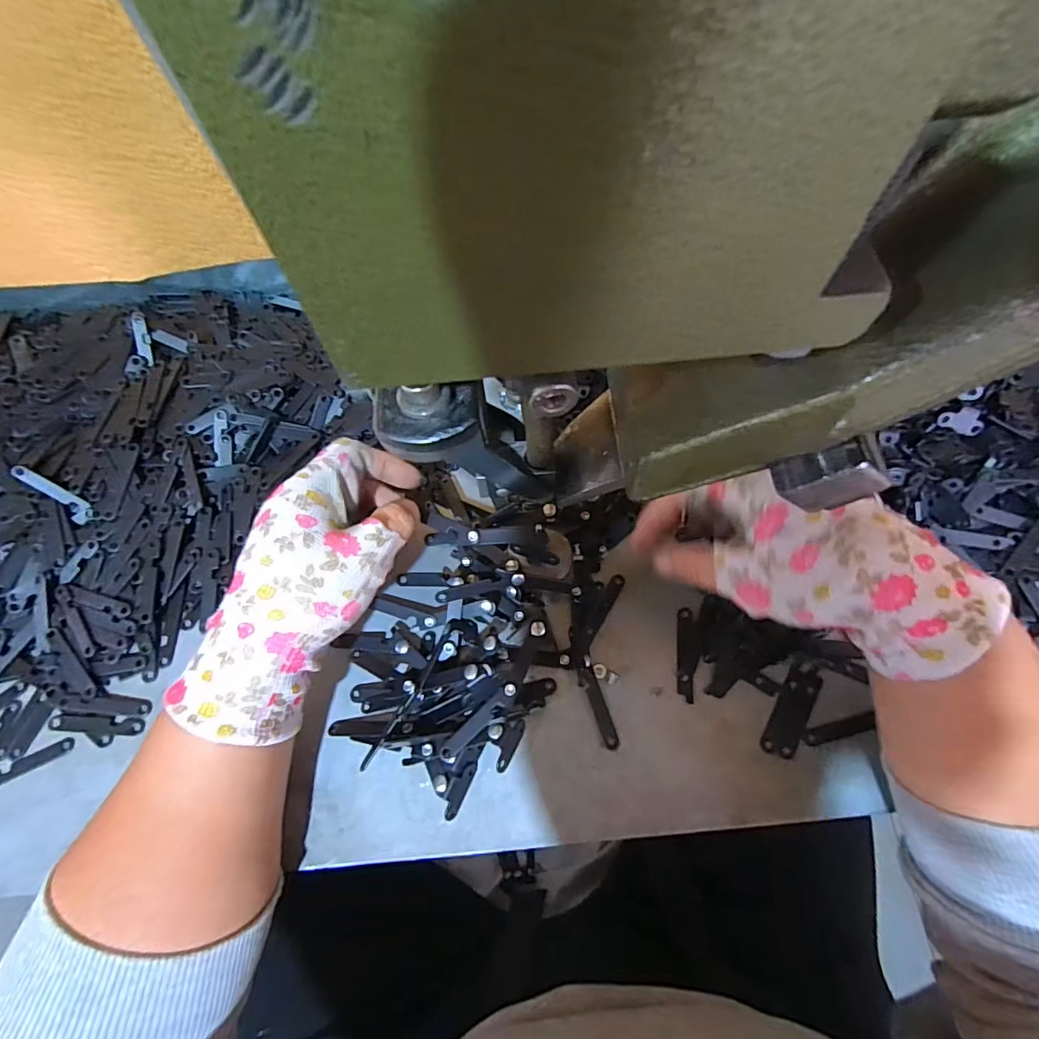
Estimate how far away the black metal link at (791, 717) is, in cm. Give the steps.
Endpoints: (812, 665), (776, 757)
Physical size ≈ 5.4 cm
Size in pixels = √((812 − 776)² + (757 − 665)²) = 99 px
Focal length ≈ 500 px
Depth = focal length × physical size ÷ size in pixels = 500 × 5.4 ÷ 99 = 27.3 cm
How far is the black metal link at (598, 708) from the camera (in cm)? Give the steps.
Endpoints: (582, 666), (615, 750)
Physical size ≈ 5.1 cm
Size in pixels = √((615 − 582)² + (750 − 666)²) = 90 px
Depth = focal length × physical size ÷ size in pixels = 500 × 5.1 ÷ 90 = 28.3 cm
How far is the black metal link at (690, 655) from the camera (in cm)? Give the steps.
Endpoints: (689, 608), (687, 703)
Physical size ≈ 5.6 cm
Size in pixels = √((689 − 687)² + (703 − 608)²) = 95 px
Depth = focal length × physical size ÷ size in pixels = 500 × 5.6 ÷ 95 = 29.5 cm
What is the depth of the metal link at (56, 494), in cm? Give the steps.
Endpoints: (17, 466), (90, 520)
Physical size ≈ 5.8 cm
Size in pixels = √((90 − 17)² + (520 − 466)²) = 91 px
Depth = focal length × physical size ÷ size in pixels = 500 × 5.8 ÷ 91 = 31.9 cm
